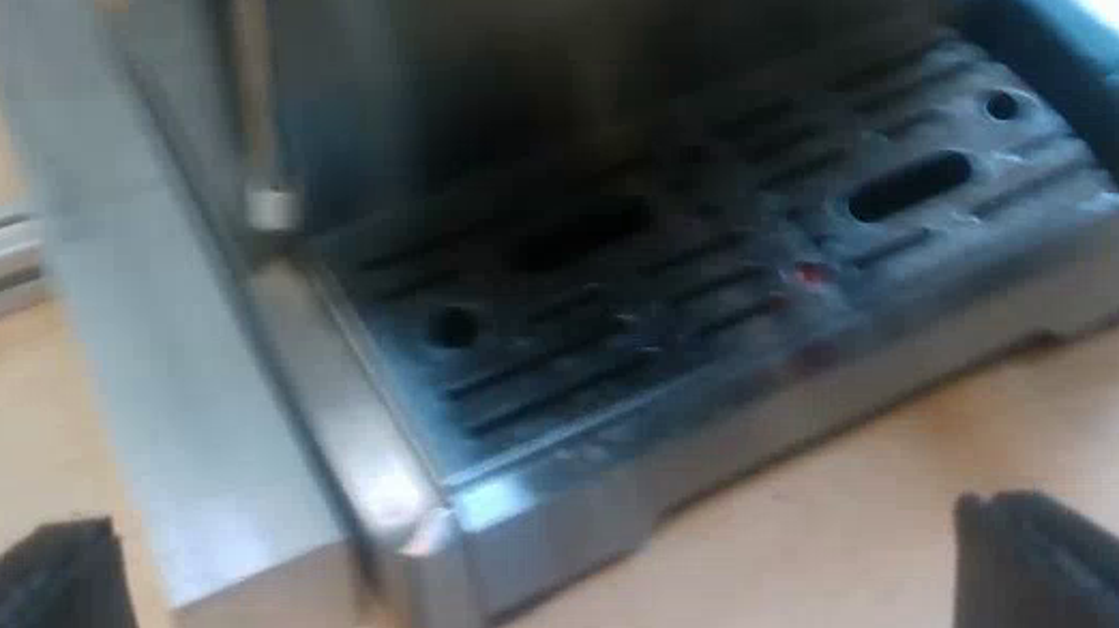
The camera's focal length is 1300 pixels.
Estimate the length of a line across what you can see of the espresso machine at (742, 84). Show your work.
Real size: about 28.3 cm
Edge pixels: (201, 215), (1074, 5)
Size in the image = sqrt((1074 - 201)^2 + (215 - 5)^2) = 898 px
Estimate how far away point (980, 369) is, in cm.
46.8
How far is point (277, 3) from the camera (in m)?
0.369
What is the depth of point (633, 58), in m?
0.457
